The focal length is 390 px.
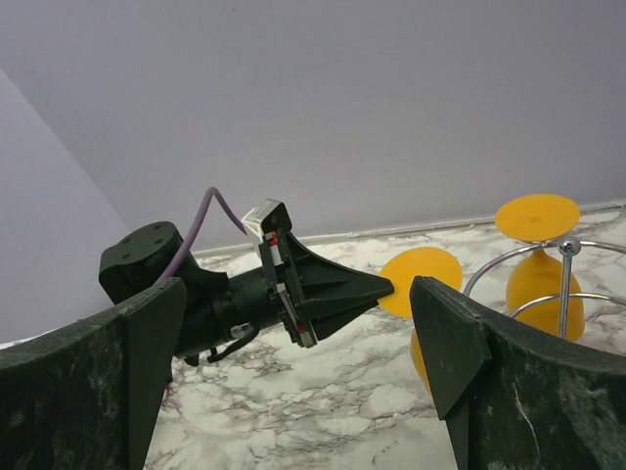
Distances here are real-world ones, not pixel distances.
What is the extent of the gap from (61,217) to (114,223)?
150mm

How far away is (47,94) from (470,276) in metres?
0.976

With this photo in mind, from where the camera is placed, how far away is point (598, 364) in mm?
62

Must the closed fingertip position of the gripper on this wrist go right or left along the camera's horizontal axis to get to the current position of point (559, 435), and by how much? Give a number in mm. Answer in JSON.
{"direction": "right", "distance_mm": 47}

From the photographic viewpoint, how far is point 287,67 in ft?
2.276

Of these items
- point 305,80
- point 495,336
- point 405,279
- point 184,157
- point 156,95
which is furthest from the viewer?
point 184,157

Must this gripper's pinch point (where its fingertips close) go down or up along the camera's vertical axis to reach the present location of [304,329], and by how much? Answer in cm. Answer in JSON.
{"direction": "down", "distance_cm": 6.1}

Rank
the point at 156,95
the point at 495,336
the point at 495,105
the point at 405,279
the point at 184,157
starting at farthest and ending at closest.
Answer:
the point at 184,157
the point at 156,95
the point at 495,105
the point at 405,279
the point at 495,336

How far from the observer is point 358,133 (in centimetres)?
74.2

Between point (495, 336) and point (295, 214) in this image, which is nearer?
point (495, 336)

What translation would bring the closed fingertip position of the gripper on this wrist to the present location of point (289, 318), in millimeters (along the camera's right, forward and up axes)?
(-15, 174, -50)

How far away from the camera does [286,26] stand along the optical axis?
0.651 m

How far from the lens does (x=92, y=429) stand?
3.46 inches

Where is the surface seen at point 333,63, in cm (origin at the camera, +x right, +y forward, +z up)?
(3.2, 67.0, 30.3)

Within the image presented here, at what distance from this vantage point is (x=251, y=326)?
0.342 meters

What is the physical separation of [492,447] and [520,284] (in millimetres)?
395

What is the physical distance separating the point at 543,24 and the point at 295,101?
0.414 m

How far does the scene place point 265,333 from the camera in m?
0.724

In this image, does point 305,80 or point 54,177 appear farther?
point 54,177

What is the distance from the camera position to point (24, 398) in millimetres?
68

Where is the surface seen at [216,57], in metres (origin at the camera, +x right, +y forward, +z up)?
(-0.183, 0.713, 0.334)

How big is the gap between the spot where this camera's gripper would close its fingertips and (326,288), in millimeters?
193

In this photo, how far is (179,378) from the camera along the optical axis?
0.704 m

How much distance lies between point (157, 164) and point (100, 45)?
0.874 ft

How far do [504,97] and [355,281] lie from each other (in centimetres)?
49.1

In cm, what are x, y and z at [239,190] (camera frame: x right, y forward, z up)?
(-17.7, 90.3, 10.9)

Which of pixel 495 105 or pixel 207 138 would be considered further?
pixel 207 138
